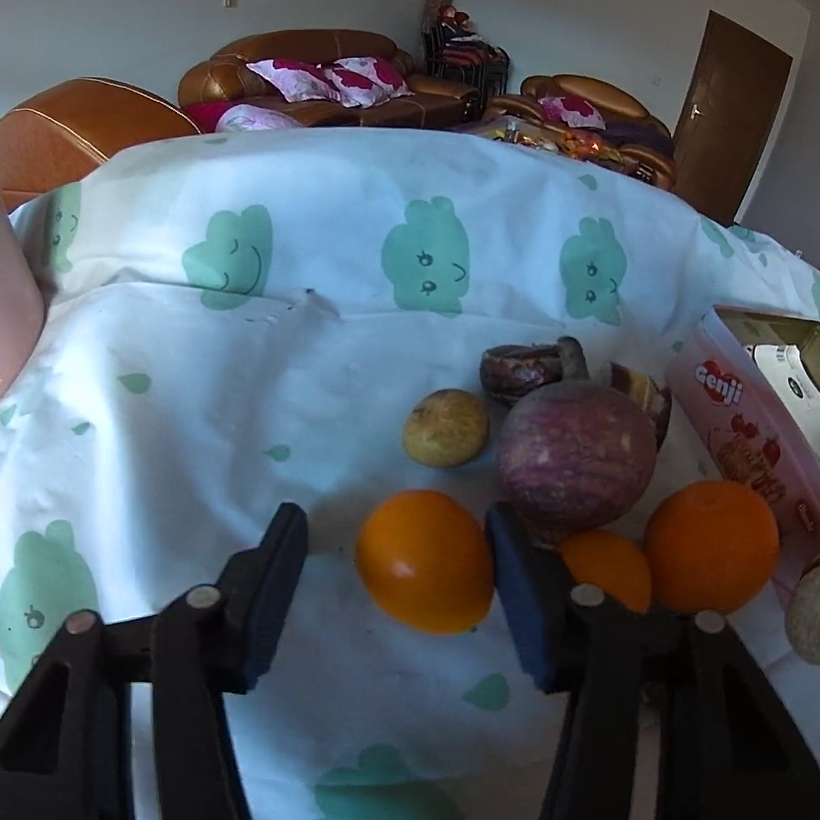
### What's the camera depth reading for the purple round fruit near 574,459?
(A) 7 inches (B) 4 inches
(B)

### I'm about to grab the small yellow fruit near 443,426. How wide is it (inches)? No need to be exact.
1 inch

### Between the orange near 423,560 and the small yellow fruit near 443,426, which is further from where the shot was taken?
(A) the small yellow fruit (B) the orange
(A)

